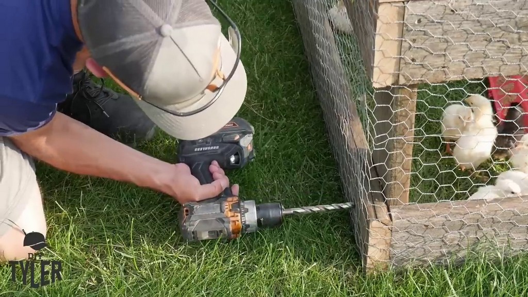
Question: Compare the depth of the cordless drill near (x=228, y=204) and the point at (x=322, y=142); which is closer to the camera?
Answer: The cordless drill near (x=228, y=204)

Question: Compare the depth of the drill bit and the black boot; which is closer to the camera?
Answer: The drill bit

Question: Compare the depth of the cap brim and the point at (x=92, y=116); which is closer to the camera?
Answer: The cap brim

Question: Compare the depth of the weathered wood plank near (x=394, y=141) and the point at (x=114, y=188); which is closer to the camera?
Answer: The weathered wood plank near (x=394, y=141)

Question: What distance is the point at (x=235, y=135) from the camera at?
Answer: Approximately 4.9 ft

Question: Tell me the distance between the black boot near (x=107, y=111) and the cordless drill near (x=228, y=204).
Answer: Approximately 1.3 ft

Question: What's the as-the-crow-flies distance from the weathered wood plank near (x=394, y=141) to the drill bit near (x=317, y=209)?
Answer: Approximately 0.8 ft

